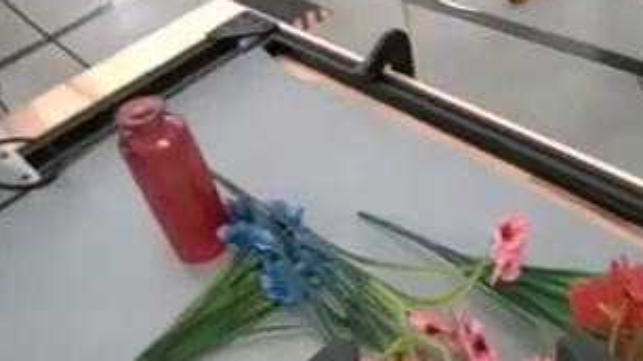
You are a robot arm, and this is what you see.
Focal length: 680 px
nearer the camera, the point at (360,43) or the point at (475,355) ... The point at (475,355)
camera range to the point at (106,1) ... 327.8 cm
distance from camera to the point at (387,219) ... 55.1 cm
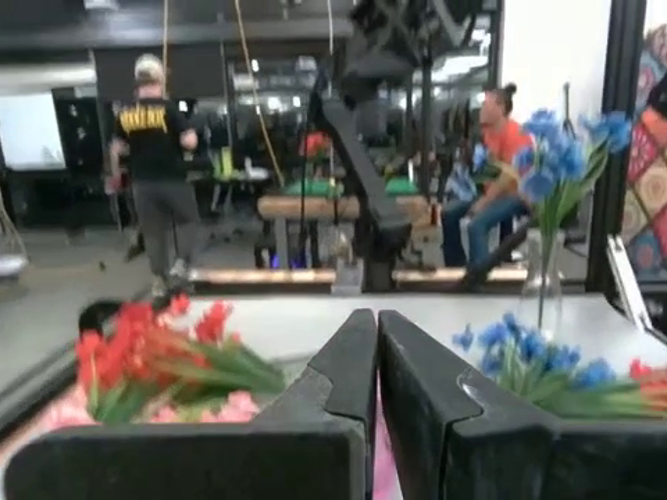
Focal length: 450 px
nearer the camera, the point at (72,20) or the point at (663,150) ... The point at (663,150)
camera range to the point at (74,228) ... 502.3 cm
distance from camera to the point at (239,60) ... 501.2 cm
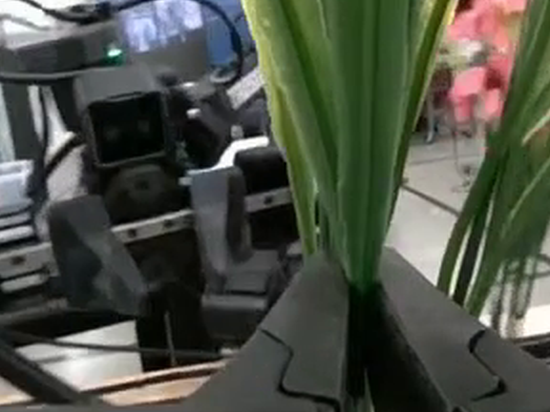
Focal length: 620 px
nearer the camera, the point at (25,367) or the point at (90,271) ... The point at (90,271)
camera range to the point at (182,370) ... 70.9 cm
distance from camera to the point at (291,393) ... 6.1 cm
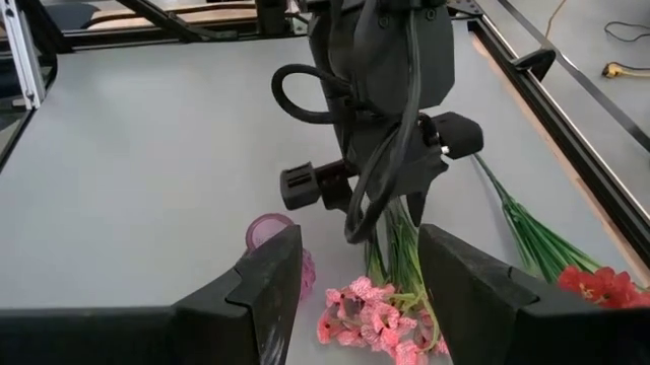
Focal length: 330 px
nearer the camera, the point at (626,78) or the point at (53,131) ... The point at (53,131)
camera range to the point at (559,24) ... 236.6 cm
distance from camera to the point at (315,293) ... 32.6 cm
